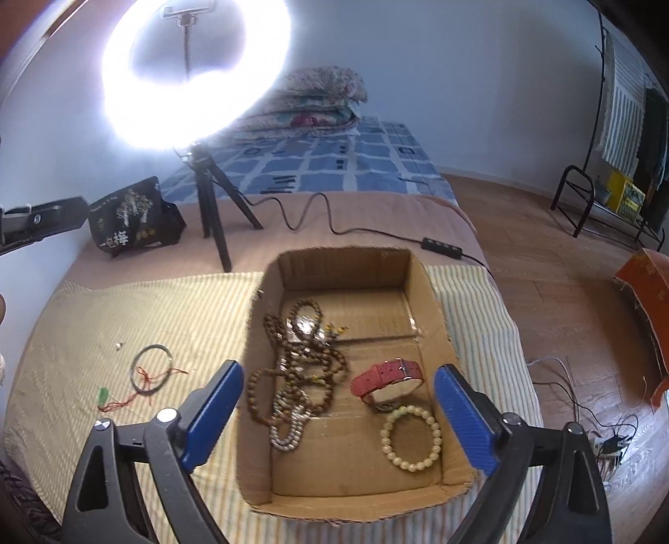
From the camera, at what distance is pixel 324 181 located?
24.20 inches

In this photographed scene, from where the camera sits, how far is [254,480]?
151 mm

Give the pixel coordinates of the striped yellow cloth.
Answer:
(105, 318)

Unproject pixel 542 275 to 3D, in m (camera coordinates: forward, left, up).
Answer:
(0.819, -0.857, 0.066)

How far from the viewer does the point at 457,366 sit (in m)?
0.194

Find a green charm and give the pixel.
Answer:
[103, 394]

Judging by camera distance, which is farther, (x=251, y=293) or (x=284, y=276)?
(x=251, y=293)

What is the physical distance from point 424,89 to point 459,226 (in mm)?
1253

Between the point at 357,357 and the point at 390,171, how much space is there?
58.3cm

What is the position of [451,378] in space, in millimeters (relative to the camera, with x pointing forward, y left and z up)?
(97, -49, -37)

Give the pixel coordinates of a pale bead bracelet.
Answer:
(412, 437)

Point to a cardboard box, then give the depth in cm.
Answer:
(334, 470), 18.7 cm

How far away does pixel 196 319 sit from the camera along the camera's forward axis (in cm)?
31.0

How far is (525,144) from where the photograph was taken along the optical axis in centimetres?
116.4

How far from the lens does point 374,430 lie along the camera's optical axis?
0.212 m

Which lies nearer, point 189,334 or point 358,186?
point 189,334

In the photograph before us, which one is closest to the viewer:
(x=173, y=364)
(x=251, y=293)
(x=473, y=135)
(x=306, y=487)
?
(x=306, y=487)

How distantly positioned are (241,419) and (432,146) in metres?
1.700

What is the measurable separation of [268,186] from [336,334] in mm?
491

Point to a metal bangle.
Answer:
[151,368]

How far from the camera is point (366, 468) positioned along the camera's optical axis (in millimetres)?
188

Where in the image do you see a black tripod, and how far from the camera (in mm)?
(209, 209), 342 mm

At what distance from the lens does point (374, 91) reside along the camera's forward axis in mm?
1152
